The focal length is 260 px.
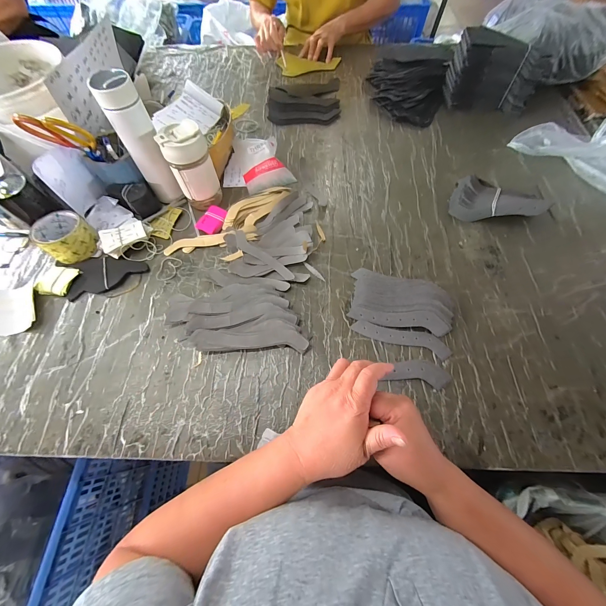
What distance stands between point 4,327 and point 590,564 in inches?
45.79

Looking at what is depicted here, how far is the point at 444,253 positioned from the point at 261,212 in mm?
392

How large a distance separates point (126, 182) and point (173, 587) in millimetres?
653

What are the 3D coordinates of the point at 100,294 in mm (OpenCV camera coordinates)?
(-383, -16, 501)

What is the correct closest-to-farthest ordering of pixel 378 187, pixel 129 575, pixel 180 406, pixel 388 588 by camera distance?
1. pixel 388 588
2. pixel 129 575
3. pixel 180 406
4. pixel 378 187

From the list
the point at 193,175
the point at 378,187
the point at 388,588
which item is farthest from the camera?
the point at 378,187

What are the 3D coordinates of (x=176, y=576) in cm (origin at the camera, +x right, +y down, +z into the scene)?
(-11.2, 24.1, 23.4)

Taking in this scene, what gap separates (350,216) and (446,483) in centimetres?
49.4

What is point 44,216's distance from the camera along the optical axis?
51.4cm

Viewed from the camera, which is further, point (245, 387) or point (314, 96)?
point (314, 96)

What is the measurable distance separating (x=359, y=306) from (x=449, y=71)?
0.763 meters

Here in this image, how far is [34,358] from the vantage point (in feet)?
1.474

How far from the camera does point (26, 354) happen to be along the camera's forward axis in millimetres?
452

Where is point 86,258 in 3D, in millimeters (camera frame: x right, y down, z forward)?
(-434, -89, 531)

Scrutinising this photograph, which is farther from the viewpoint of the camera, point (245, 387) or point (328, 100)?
point (328, 100)

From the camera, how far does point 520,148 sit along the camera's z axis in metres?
0.607

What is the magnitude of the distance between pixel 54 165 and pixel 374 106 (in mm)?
789

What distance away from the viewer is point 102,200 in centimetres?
58.9

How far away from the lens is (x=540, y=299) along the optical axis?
48.0cm

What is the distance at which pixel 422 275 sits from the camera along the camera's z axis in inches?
20.32

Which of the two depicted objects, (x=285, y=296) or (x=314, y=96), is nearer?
(x=285, y=296)

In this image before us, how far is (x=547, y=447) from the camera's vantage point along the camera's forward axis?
378 mm

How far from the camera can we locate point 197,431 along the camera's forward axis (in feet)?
1.305
